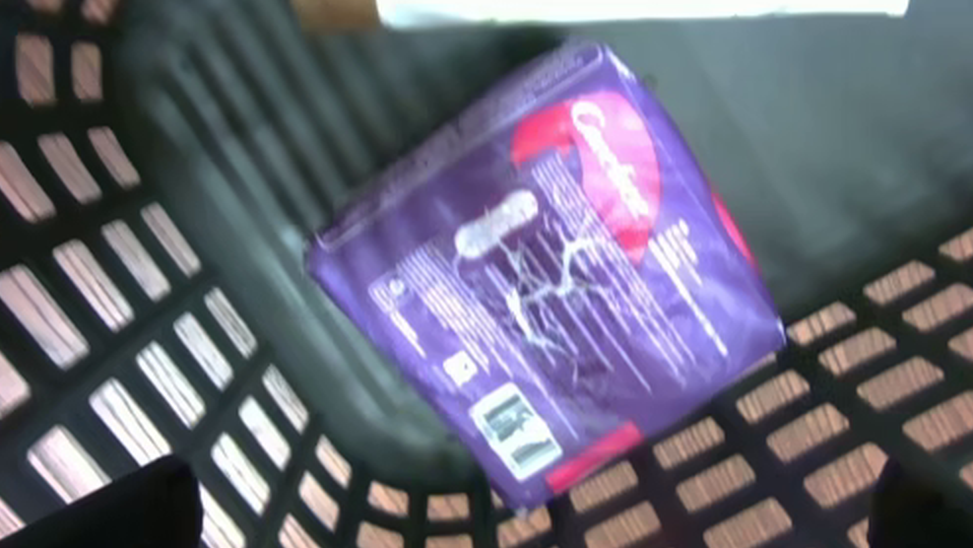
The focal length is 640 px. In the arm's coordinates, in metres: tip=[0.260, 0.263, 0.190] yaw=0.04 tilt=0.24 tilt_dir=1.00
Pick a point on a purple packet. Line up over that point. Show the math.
Purple packet: pixel (532, 263)
Going straight down, the gripper lands at: (471, 279)
Gap right in the picture ≈ 0.019 m
Gap up in the picture ≈ 0.005 m
Picture right, in the arm's axes = (cos(yaw), sin(yaw)) = (cos(0.04), sin(0.04)) = (0.999, 0.040)
Picture up, in the arm's axes = (-sin(yaw), cos(yaw)) = (-0.040, 0.999)
Move = gap right × picture right + gap up × picture up = 0.019 × (0.999, 0.040) + 0.005 × (-0.040, 0.999) = (0.019, 0.006) m
Target = tip + move = (0.260, 0.263) + (0.019, 0.006) = (0.279, 0.269) m
Length of the move = √(0.019² + 0.006²) = 0.01992 m
Lined up before moving (within 0.02 m)? 0.01992 < 0.02, so yes
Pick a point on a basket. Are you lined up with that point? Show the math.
Basket: pixel (134, 135)
Going straight down, the gripper lands at: (471, 279)
Gap right in the picture ≈ -0.115 m
Gap up in the picture ≈ 0.044 m
Picture right, in the arm's axes = (cos(yaw), sin(yaw)) = (cos(0.04), sin(0.04)) = (0.999, 0.040)
Picture up, in the arm's axes = (-sin(yaw), cos(yaw)) = (-0.040, 0.999)
Move = gap right × picture right + gap up × picture up = -0.115 × (0.999, 0.040) + 0.044 × (-0.040, 0.999) = (-0.117, 0.039) m
Target = tip + move = (0.260, 0.263) + (-0.117, 0.039) = (0.143, 0.302) m
Length of the move = √((-0.117)² + 0.039²) = 0.123 m
Lined up (within 0.02 m)? 0.123 ≥ 0.02, so no
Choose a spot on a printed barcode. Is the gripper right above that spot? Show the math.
Printed barcode: pixel (515, 430)
Going straight down, the gripper lands at: (471, 279)
Gap right in the picture ≈ 0.014 m
Gap up in the picture ≈ -0.053 m
Picture right, in the arm's axes = (cos(yaw), sin(yaw)) = (cos(0.04), sin(0.04)) = (0.999, 0.040)
Picture up, in the arm's axes = (-sin(yaw), cos(yaw)) = (-0.040, 0.999)
Move = gap right × picture right + gap up × picture up = 0.014 × (0.999, 0.040) + (-0.053) × (-0.040, 0.999) = (0.016, -0.052) m
Target = tip + move = (0.260, 0.263) + (0.016, -0.052) = (0.276, 0.211) m
Length of the move = √(0.016² + (-0.052)²) = 0.054 m
Lined up (within 0.02 m)? 0.054 ≥ 0.02, so no
